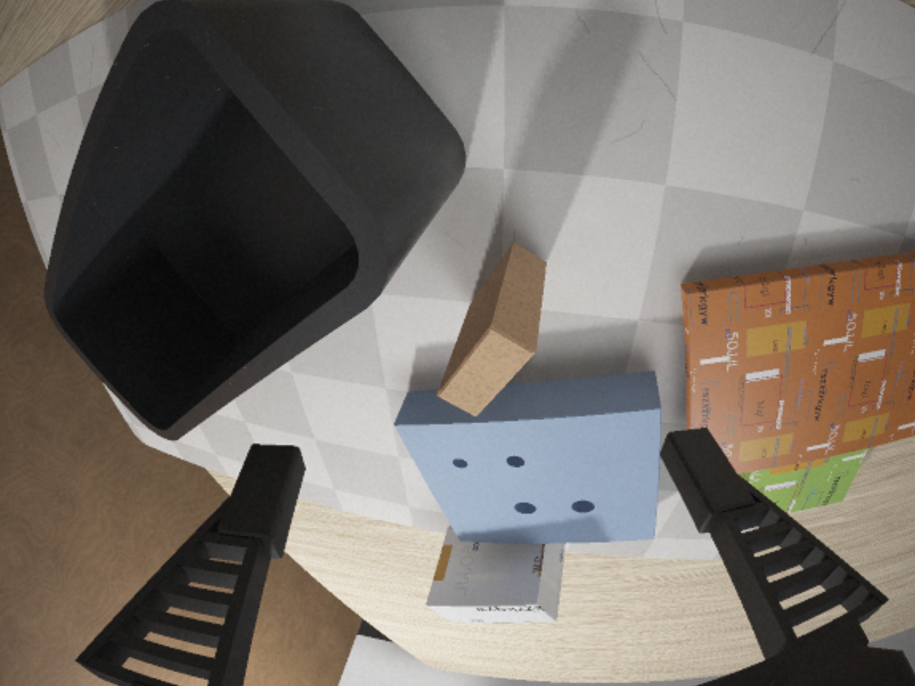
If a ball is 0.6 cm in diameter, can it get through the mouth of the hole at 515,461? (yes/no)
yes

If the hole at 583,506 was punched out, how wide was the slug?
1.3 cm

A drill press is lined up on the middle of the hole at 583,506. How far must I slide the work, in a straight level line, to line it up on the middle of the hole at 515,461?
5.2 cm

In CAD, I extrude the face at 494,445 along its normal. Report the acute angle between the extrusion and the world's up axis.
0 deg

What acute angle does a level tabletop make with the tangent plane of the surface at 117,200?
90 deg

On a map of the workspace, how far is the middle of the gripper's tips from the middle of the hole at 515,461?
10.4 cm

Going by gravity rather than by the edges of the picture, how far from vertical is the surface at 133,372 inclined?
0 deg

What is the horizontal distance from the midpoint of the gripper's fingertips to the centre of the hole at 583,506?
14.3 cm

